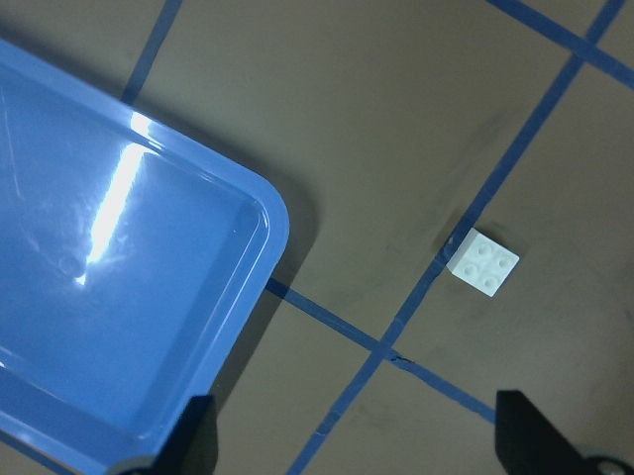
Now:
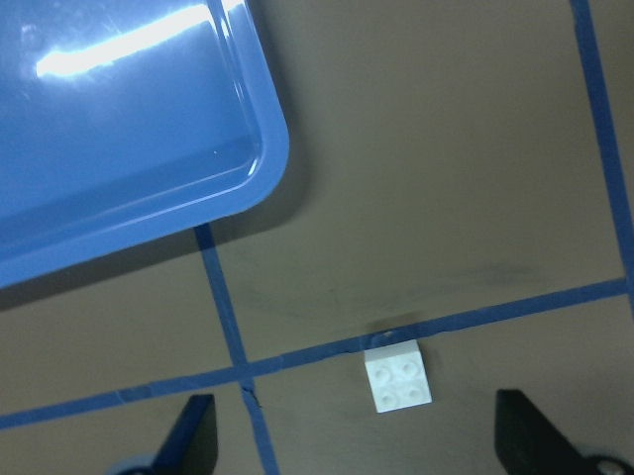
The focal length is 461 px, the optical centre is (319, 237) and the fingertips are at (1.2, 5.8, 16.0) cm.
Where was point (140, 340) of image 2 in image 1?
[299, 387]
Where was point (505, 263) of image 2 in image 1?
[484, 121]
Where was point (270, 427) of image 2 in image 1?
[433, 369]
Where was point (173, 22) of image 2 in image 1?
[124, 171]
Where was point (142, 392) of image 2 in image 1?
[331, 419]
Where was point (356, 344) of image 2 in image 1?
[437, 266]
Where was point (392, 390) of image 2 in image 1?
[486, 274]
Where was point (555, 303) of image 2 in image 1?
[541, 115]
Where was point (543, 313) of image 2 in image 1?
[540, 130]
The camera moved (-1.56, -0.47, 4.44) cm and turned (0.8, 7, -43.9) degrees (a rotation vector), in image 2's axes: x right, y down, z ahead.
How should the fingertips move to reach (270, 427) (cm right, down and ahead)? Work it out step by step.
Same point in image 1: (433, 369)
Lens distortion: small
Corrected for the turn = (433, 369) rotated by (-0.8, -7, 43.9) degrees = (256, 396)
Parallax in y = 396 − 427 = -31 px
Pixels from centre = 396 − 237 = 159 px
Depth = (focal length × move down − pixels from centre × move ahead) / parallax = (461 × (-0.47) − 159 × 4.44) / (-31) = (-216.67 − 705.96) / (-31) = -922.63 / (-31) = 29.8 cm
Right of the camera = (x − centre x) × depth / focal length = (270 − 319) × 29.8 / 461 = -3.2 cm
Down from the camera = (y − centre y) × depth / focal length = (427 − 237) × 29.8 / 461 = 12.3 cm
From the fingertips = (right, down, depth) − fingertips = (-3.2, 12.3, 29.8) − (1.2, 5.8, 16.0) = (-4.4, 6.5, 13.8) cm
Between the fingers? no
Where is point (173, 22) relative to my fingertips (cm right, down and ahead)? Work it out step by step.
Same point in image 1: (124, 171)
Lens distortion: too large to triangulate
Depth by eye ≈ 26.8 cm
Right of the camera = (x − centre x) × depth / focal length = (173 − 319) × 26.8 / 461 = -8.5 cm
Down from the camera = (y − centre y) × depth / focal length = (22 − 237) × 26.8 / 461 = -12.5 cm
From the fingertips = (right, down, depth) − fingertips = (-8.5, -12.5, 26.8) − (1.2, 5.8, 16.0) = (-9.7, -18.3, 10.8) cm
Between the fingers? no
